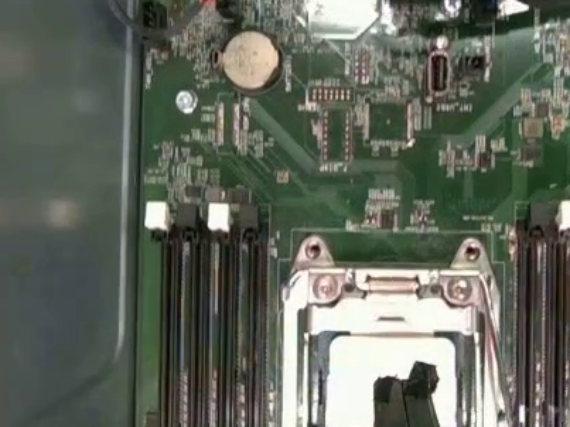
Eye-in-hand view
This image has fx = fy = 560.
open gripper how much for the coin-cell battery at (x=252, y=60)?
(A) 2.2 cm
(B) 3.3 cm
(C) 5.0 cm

A

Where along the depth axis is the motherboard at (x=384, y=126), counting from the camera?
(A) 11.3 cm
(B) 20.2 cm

B

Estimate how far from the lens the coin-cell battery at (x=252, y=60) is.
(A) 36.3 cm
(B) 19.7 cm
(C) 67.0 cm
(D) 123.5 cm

B

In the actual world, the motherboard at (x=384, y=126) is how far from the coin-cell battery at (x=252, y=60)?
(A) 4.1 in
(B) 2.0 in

B

